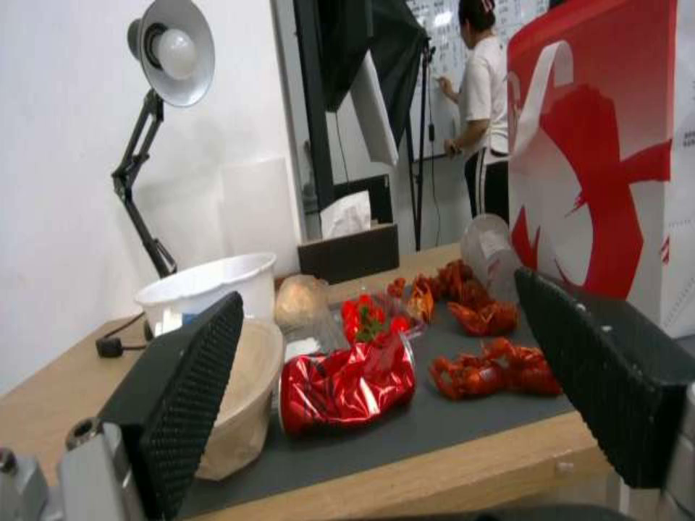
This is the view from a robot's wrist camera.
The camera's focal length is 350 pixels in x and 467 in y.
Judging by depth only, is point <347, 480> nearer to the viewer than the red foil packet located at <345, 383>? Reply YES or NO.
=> YES
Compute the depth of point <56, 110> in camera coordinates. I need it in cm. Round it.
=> Roughly 77 centimetres from the viewpoint.
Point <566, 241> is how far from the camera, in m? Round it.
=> The depth is 0.44 metres.
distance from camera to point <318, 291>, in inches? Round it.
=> Roughly 23 inches from the viewpoint.
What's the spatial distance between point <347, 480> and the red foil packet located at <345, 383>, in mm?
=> ~76 millimetres
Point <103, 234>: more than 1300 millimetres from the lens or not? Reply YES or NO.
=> NO
